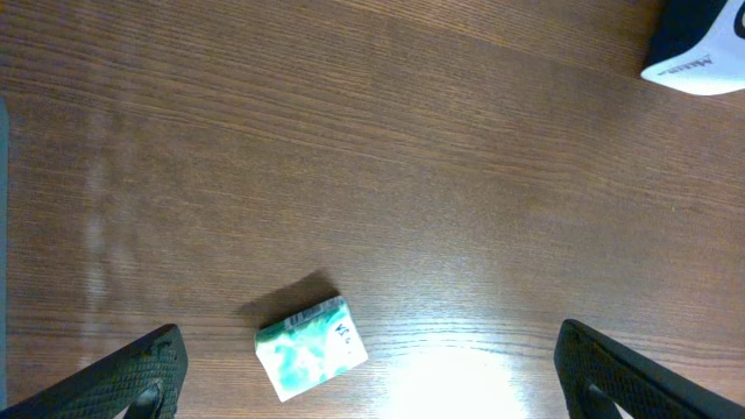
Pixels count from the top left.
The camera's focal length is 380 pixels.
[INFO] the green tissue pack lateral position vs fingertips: Left: 4.7 centimetres
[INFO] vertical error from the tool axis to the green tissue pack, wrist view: Down: 14.3 centimetres
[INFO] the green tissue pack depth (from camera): 28.2 centimetres
